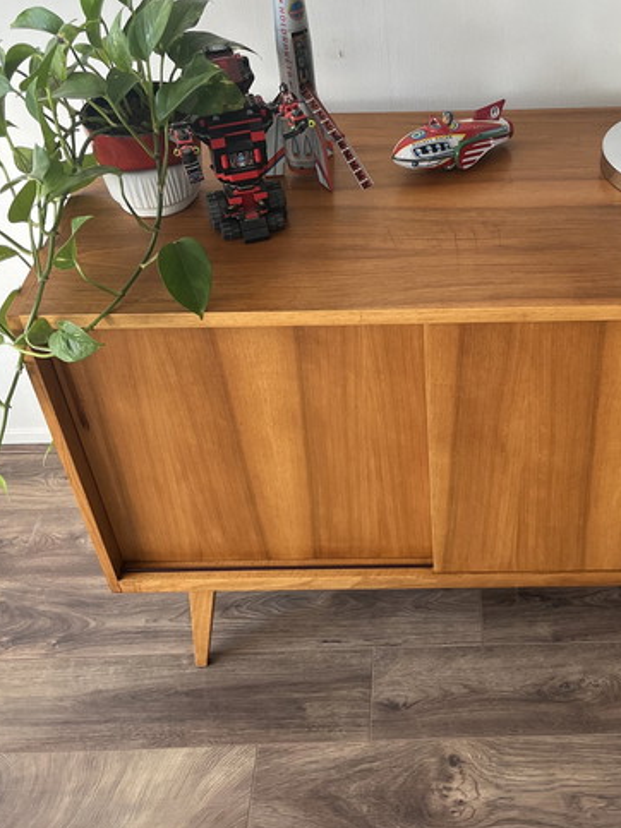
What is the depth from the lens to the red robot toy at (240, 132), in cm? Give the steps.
Edge pixels: (228, 46), (228, 240)
Physical size parallel to the image plane ≈ 22.8 cm
Size in the image = 240 - 46 = 194 px
Focal length ≈ 950 px
Distance = focal length * physical size / size in the image = 950 * 22.8 / 194 = 111.6 cm
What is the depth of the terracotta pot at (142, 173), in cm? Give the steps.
Edge pixels: (103, 183), (200, 184)
Physical size parallel to the image plane ≈ 11.6 cm
Size in the image = sqrt((200 - 103)^2 + (184 - 183)^2) = 97 px
Distance = focal length * physical size / size in the image = 950 * 11.6 / 97 = 113.6 cm
